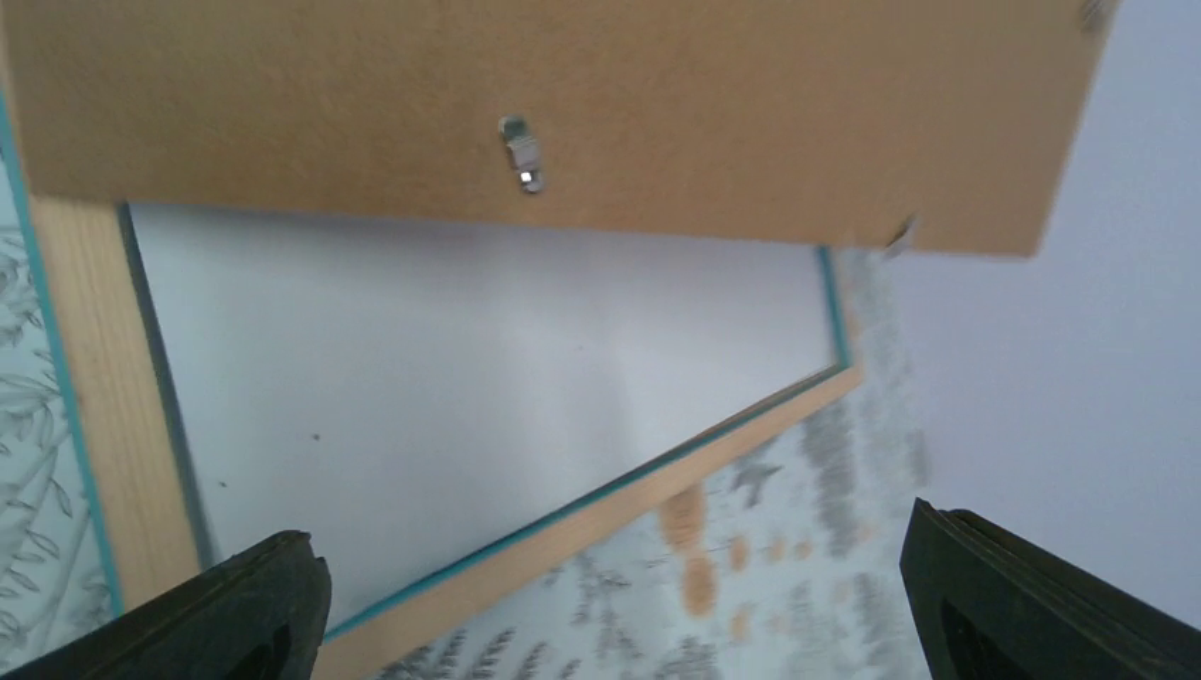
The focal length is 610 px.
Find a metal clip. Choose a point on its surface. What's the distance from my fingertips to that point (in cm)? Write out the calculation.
Where the fingertips would meet: pixel (615, 561), depth ≈ 9.5 cm
Metal clip: pixel (514, 128), depth ≈ 17.0 cm
Ahead = object depth - fingertip depth = 17.0 - 9.5 = 7.5 cm
Right of the fingertips ≈ -2.7 cm
Down from the fingertips ≈ -9.5 cm
Distance = √(ahead² + right² + down²) = √(7.5² + (-2.7)² + (-9.5)²) = 12.4 cm
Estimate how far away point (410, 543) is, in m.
0.193
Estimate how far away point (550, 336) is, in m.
0.249
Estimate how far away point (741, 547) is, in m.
0.332
